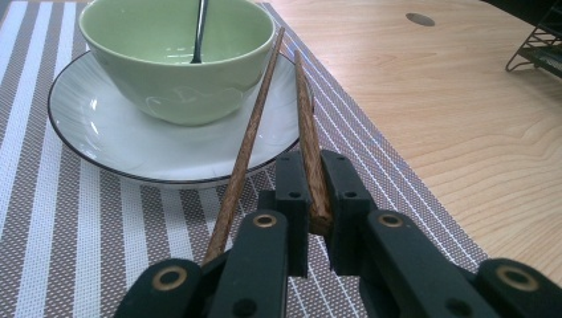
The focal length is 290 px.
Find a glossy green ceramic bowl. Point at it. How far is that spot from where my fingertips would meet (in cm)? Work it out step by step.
Where the fingertips would meet: at (306, 177), depth ≈ 11.4 cm
Glossy green ceramic bowl: at (137, 31), depth ≈ 21.3 cm
Forward = object depth − fingertip depth = 21.3 − 11.4 = 9.9 cm
Right of the fingertips ≈ -11.7 cm
Down from the fingertips ≈ -10.3 cm
Distance = √(forward² + right² + down²) = √(9.9² + (-11.7)² + (-10.3)²) = 18.5 cm
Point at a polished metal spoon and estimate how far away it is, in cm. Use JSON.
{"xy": [199, 23], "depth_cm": 22.2}
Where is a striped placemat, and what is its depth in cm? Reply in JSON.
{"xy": [92, 225], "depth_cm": 16.1}
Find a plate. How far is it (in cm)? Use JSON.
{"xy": [158, 153], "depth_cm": 19.4}
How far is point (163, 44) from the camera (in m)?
0.230
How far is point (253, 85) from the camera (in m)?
0.202
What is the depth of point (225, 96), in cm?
18.1
